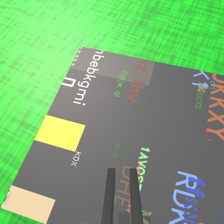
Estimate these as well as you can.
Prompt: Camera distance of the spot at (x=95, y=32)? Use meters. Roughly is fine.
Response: Approx. 0.23 m

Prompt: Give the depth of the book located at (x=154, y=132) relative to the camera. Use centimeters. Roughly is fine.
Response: Approx. 16 cm

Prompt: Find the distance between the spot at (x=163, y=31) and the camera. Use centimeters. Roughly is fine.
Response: Approx. 22 cm

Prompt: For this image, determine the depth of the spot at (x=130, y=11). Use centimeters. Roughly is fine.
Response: Approx. 24 cm

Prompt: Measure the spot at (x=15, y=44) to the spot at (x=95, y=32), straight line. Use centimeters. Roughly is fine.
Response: Approx. 9 cm

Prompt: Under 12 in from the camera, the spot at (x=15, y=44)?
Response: Yes

